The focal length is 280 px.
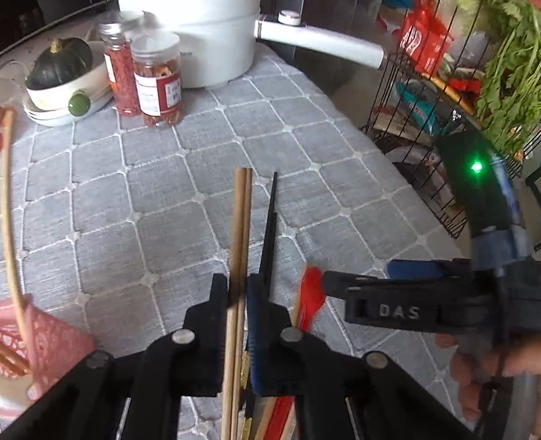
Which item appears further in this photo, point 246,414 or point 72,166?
point 72,166

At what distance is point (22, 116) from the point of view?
30.5 centimetres

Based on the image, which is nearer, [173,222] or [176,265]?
[176,265]

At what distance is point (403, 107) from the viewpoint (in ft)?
1.456

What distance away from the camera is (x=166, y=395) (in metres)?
0.052

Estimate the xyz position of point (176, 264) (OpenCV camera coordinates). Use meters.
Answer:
(-0.086, 0.041, 0.244)

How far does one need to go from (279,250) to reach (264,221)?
34 mm

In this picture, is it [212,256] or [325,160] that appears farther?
[325,160]

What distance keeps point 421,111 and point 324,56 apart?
45.9 cm

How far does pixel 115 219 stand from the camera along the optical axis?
255 mm

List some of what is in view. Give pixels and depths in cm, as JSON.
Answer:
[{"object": "grey quilted tabletop", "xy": [157, 199], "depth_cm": 27.6}, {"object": "white pot", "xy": [199, 19], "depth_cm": 27.5}, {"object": "pink basket", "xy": [40, 334], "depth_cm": 11.1}]

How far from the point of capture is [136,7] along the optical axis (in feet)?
0.806

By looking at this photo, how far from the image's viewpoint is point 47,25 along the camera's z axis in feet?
0.947

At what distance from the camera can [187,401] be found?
0.181 m

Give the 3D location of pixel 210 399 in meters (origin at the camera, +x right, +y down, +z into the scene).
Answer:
(-0.044, 0.145, 0.185)

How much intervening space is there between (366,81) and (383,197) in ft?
3.440

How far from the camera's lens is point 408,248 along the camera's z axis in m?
0.288

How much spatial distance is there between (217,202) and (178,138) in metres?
0.111
